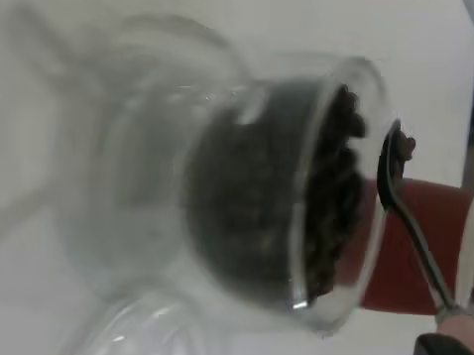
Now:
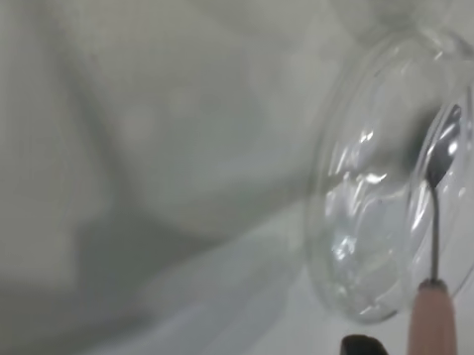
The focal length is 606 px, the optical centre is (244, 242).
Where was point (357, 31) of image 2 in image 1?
[104, 292]
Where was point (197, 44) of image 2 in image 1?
out of view
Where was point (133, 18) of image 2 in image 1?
out of view
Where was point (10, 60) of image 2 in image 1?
out of view
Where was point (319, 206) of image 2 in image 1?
out of view
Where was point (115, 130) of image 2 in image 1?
out of view
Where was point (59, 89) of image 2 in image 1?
out of view
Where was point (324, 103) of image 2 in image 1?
[73, 344]
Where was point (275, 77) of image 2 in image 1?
[27, 329]
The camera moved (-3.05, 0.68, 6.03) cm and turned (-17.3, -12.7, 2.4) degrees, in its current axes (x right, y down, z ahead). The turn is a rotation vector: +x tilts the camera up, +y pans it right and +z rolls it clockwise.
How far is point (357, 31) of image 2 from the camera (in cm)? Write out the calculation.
In image 1: (104, 292)
Lens distortion: small
With the camera's turn undone = (104, 292) rotated by (17.3, 12.7, -2.4) degrees = (239, 110)
Parallax in x = 239 - 357 = -118 px
Pixels from centre = 239 - 244 = -5 px
Depth = (focal length * move right - pixels from centre * move ahead) / parallax = (606 * (-3.05) - (-5) * 6.03) / (-118) = (-1848.3 - (-30.15)) / (-118) = -1818.15 / (-118) = 15.4 cm
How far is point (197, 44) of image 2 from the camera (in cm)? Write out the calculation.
In image 1: out of view, so can't triangulate
Estimated depth: about 11.8 cm
